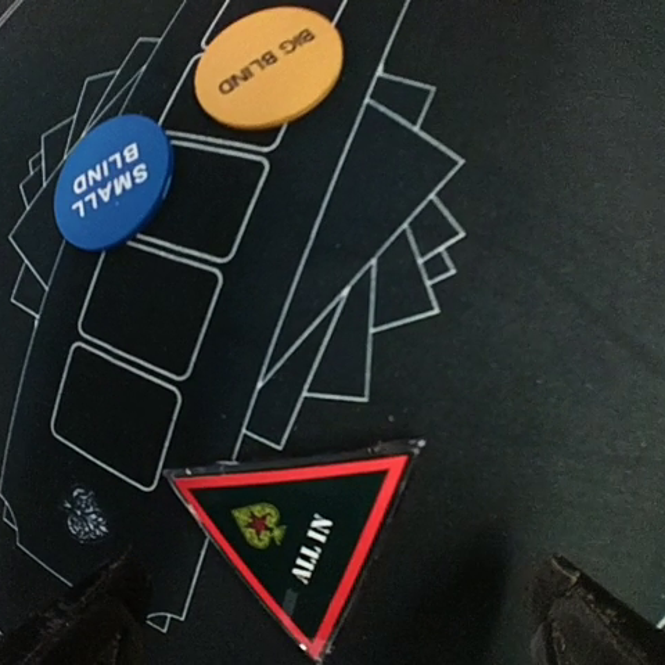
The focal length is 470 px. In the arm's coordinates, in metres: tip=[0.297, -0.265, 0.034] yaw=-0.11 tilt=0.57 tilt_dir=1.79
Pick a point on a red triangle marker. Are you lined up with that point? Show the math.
Red triangle marker: at (297, 527)
Where the gripper would land: (352, 563)
Gap right in the picture: about -0.014 m
Gap up in the picture: about 0.010 m
Picture right, in the arm's axes = (cos(yaw), sin(yaw)) = (cos(-0.11), sin(-0.11)) = (0.994, -0.110)
Picture up, in the arm's axes = (-sin(yaw), cos(yaw)) = (0.110, 0.994)
Move = gap right * picture right + gap up * picture up = -0.014 * (0.994, -0.110) + 0.010 * (0.110, 0.994) = (-0.013, 0.011) m
Target = tip + move = (0.297, -0.265) + (-0.013, 0.011) = (0.284, -0.254) m
Length of the move = sqrt((-0.013)^2 + 0.011^2) = 0.017 m
Lined up (within 0.02 m)? 0.017 < 0.02, so yes
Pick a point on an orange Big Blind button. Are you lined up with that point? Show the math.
Orange Big Blind button: at (272, 65)
Where the gripper would land: (352, 563)
Gap right in the picture: about -0.025 m
Gap up in the picture: about 0.143 m
Picture right, in the arm's axes = (cos(yaw), sin(yaw)) = (cos(-0.11), sin(-0.11)) = (0.994, -0.110)
Picture up, in the arm's axes = (-sin(yaw), cos(yaw)) = (0.110, 0.994)
Move = gap right * picture right + gap up * picture up = -0.025 * (0.994, -0.110) + 0.143 * (0.110, 0.994) = (-0.009, 0.145) m
Target = tip + move = (0.297, -0.265) + (-0.009, 0.145) = (0.288, -0.120) m
Length of the move = sqrt((-0.009)^2 + 0.145^2) = 0.145 m
Lined up (within 0.02 m)? 0.145 >= 0.02, so no
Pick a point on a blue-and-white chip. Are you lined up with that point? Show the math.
Blue-and-white chip: at (115, 179)
Where the gripper would land: (352, 563)
Gap right in the picture: about -0.077 m
Gap up in the picture: about 0.110 m
Picture right, in the arm's axes = (cos(yaw), sin(yaw)) = (cos(-0.11), sin(-0.11)) = (0.994, -0.110)
Picture up, in the arm's axes = (-sin(yaw), cos(yaw)) = (0.110, 0.994)
Move = gap right * picture right + gap up * picture up = -0.077 * (0.994, -0.110) + 0.110 * (0.110, 0.994) = (-0.064, 0.118) m
Target = tip + move = (0.297, -0.265) + (-0.064, 0.118) = (0.233, -0.147) m
Length of the move = sqrt((-0.064)^2 + 0.118^2) = 0.134 m
Lined up (within 0.02 m)? 0.134 >= 0.02, so no
